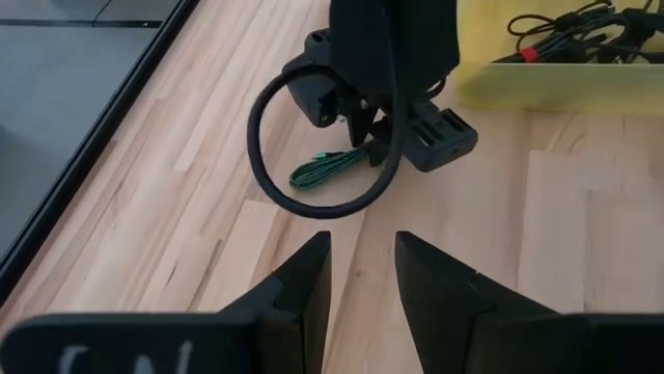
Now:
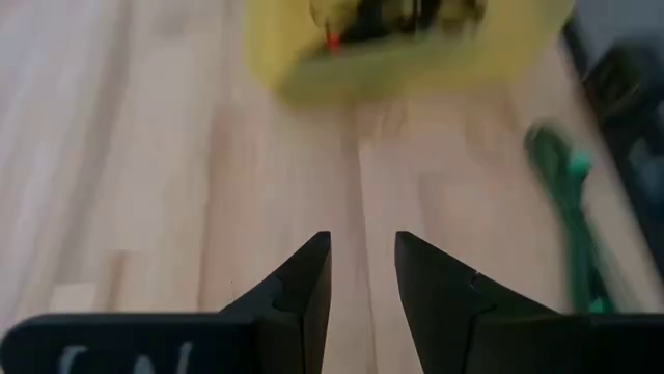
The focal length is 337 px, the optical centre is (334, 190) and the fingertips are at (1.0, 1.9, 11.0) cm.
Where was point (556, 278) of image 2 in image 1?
out of view
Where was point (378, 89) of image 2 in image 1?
[558, 103]
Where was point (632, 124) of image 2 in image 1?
out of view
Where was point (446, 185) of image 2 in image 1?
[614, 205]
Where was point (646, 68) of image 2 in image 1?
out of view
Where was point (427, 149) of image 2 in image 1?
[603, 169]
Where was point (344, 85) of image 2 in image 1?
[525, 94]
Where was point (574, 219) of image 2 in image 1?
out of view
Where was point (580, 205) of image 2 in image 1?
out of view
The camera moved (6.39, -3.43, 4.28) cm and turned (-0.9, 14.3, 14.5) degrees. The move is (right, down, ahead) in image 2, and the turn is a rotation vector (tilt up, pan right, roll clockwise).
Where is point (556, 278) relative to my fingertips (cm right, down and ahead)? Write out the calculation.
In image 1: out of view, so can't triangulate
Depth ≈ 24.1 cm
Right of the camera ≈ 16.0 cm
Down from the camera ≈ 6.4 cm
Offset = (right, down, depth) − fingertips = (16.0, 6.4, 24.1) − (1.0, 1.9, 11.0) = (15.0, 4.5, 13.1) cm
Between the fingers? no
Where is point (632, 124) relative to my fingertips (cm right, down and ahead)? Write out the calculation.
In image 1: out of view, so can't triangulate
Depth ≈ 24.6 cm
Right of the camera ≈ 22.0 cm
Down from the camera ≈ -4.9 cm
Offset = (right, down, depth) − fingertips = (22.0, -4.9, 24.6) − (1.0, 1.9, 11.0) = (21.0, -6.8, 13.6) cm
Between the fingers? no
